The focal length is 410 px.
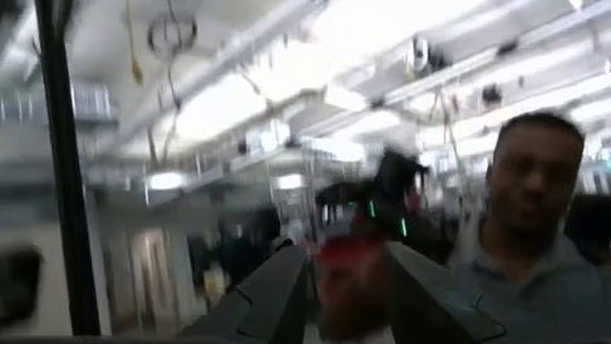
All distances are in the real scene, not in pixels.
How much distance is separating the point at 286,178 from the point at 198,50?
1.74 metres

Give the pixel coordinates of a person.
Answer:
(533, 252)

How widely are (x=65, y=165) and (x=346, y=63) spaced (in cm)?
290.5

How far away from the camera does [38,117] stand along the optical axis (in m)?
3.13

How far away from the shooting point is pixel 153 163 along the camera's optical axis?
4.54 m

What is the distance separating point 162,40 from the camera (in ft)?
9.66

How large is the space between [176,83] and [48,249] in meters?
2.95

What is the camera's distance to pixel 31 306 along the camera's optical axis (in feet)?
0.85

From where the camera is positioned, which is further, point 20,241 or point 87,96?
point 87,96

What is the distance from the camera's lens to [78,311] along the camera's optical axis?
646 mm

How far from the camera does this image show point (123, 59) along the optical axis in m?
3.14

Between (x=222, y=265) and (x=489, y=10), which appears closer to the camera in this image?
(x=489, y=10)

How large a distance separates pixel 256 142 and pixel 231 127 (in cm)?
34.2

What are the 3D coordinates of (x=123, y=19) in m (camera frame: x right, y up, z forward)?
(-1.201, 1.005, 2.756)

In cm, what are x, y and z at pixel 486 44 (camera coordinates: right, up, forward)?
(142.3, 100.0, 320.1)

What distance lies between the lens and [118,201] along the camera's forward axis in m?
4.47

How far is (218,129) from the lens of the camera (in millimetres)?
4190

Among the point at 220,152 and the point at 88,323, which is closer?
the point at 88,323
